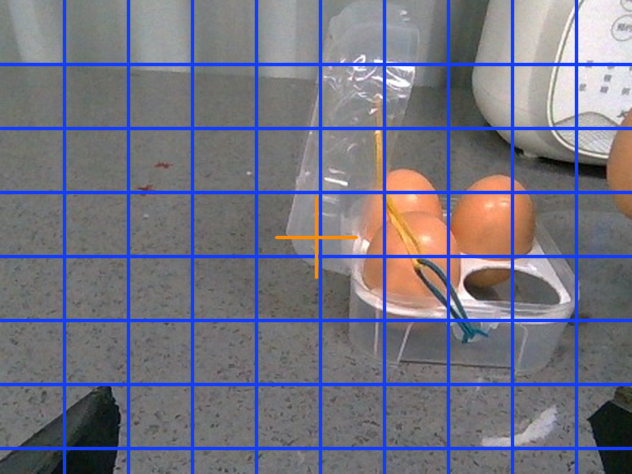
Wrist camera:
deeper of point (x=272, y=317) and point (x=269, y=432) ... point (x=272, y=317)
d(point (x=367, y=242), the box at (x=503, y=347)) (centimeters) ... 7.5
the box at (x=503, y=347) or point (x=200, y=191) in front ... box at (x=503, y=347)
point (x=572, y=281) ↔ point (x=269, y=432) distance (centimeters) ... 15.3
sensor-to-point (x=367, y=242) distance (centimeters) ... 26.7
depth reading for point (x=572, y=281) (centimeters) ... 26.8
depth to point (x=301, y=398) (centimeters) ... 23.7
